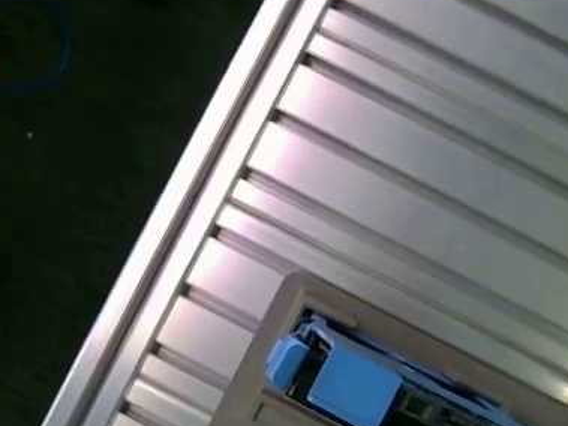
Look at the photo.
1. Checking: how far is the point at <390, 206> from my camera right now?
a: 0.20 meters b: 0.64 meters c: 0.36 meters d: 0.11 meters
c
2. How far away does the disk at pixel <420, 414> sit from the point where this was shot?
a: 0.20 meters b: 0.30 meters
a
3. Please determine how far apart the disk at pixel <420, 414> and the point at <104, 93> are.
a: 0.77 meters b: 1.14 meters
b
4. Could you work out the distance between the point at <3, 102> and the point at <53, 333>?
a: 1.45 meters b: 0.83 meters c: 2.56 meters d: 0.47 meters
d
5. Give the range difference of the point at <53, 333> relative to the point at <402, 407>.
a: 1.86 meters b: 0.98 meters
b
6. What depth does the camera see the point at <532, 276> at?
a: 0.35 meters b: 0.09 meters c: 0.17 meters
a
